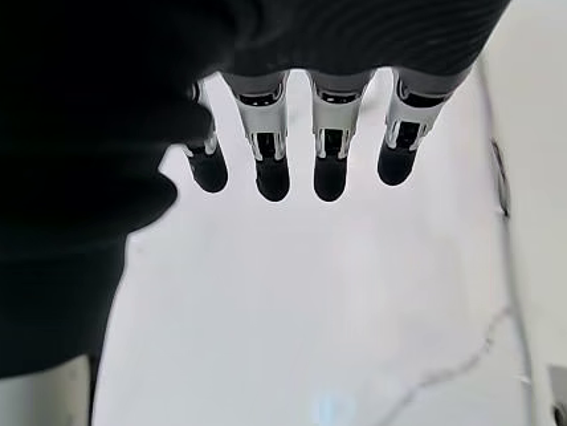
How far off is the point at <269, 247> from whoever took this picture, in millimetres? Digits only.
653
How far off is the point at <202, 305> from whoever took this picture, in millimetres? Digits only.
663
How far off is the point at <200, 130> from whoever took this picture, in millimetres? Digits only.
72
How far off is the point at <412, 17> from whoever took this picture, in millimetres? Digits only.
78
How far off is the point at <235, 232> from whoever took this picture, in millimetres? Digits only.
678
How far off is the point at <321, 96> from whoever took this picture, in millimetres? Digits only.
149
